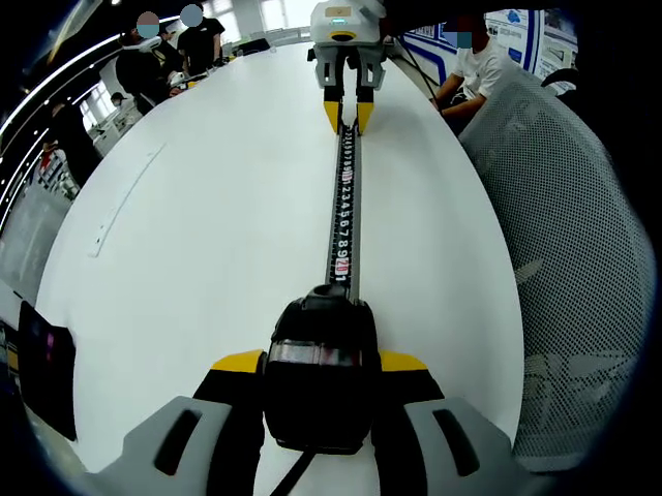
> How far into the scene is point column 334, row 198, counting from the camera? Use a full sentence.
Point column 334, row 198 sits 8.5 in from the camera.
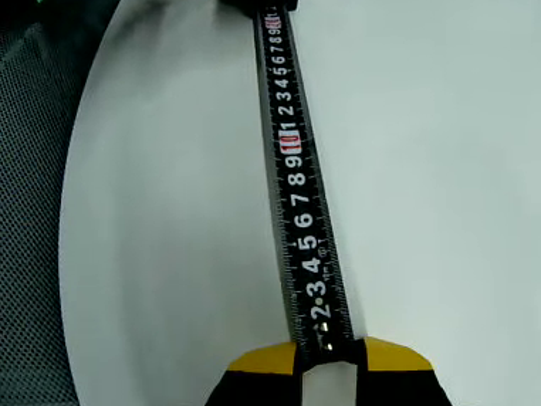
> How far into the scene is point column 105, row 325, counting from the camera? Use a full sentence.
Point column 105, row 325 sits 5.8 in from the camera.
